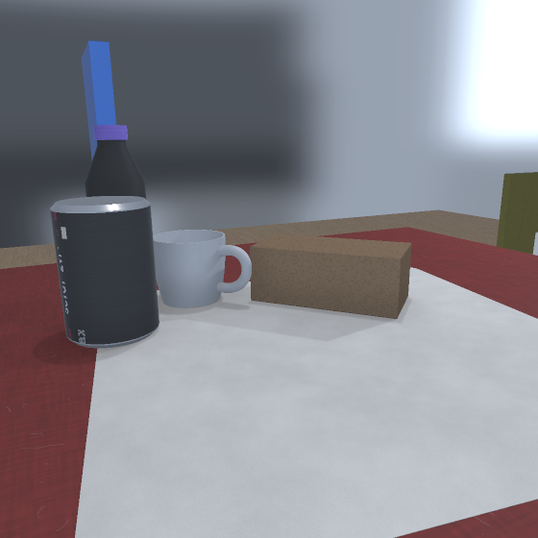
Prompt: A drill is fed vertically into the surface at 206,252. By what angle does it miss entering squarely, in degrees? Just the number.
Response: 89

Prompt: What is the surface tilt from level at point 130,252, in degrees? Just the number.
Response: 90

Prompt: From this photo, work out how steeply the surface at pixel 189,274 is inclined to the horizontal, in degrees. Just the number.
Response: 85

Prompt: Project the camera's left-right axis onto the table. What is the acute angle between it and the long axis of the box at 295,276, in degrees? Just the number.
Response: 23

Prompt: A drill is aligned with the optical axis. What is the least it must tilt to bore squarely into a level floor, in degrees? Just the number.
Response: 75

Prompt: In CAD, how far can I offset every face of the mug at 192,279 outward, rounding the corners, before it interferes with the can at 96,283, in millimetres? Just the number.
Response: 28

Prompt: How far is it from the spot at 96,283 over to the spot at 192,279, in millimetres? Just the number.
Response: 108

